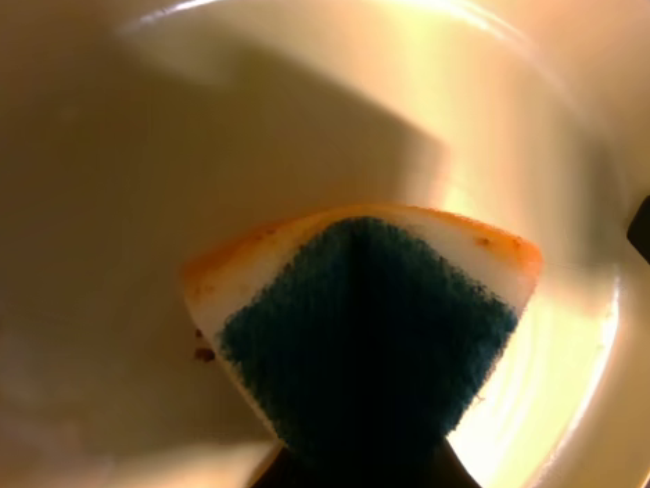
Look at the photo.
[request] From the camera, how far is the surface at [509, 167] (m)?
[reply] about 0.096m
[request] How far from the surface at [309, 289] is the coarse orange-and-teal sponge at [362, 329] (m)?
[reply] about 0.009m
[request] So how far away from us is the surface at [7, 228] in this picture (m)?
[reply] about 0.070m
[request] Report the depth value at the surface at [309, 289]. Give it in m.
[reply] about 0.062m
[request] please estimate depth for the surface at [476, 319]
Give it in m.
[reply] about 0.060m
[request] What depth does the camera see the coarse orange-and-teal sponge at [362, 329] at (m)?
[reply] about 0.061m
